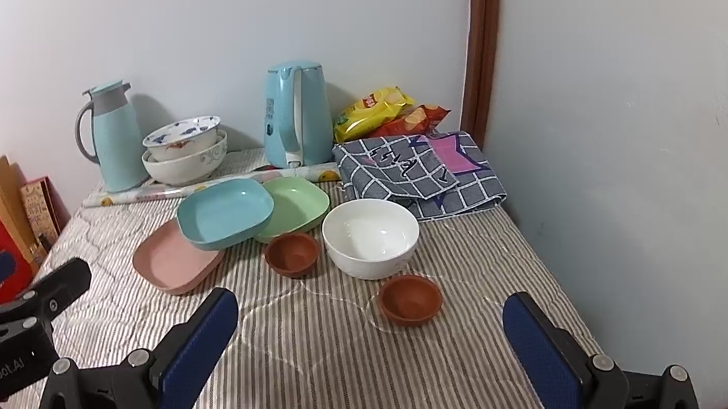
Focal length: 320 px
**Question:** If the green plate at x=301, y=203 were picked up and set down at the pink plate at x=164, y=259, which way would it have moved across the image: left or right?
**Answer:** left

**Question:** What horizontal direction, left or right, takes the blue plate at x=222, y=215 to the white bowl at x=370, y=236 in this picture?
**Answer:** right

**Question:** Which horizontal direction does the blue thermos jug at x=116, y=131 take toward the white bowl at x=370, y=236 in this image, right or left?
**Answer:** right

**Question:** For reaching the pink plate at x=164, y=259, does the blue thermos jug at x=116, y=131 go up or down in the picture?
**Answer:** down

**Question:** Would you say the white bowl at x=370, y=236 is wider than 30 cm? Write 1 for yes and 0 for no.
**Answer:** 0

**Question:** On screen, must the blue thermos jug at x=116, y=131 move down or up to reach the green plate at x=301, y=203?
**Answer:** down

